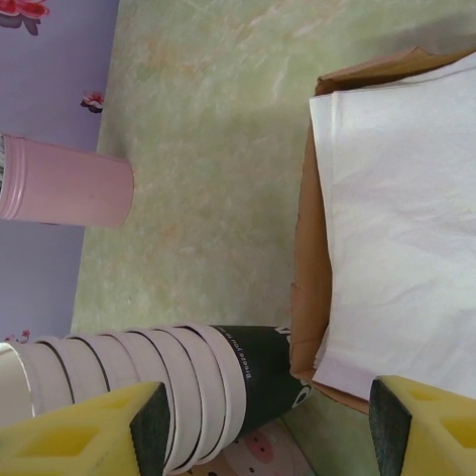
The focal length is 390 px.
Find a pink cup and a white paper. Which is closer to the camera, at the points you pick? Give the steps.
Pink cup: pixel (53, 184), depth ~ 47.2 cm
White paper: pixel (451, 173), depth ~ 22.1 cm
Compare the depths: 22.1 < 47.2
Closer to the camera: white paper
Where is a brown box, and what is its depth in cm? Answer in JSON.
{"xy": [312, 286], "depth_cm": 27.0}
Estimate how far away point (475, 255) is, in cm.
20.8
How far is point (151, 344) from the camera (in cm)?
21.9
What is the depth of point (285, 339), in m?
0.30
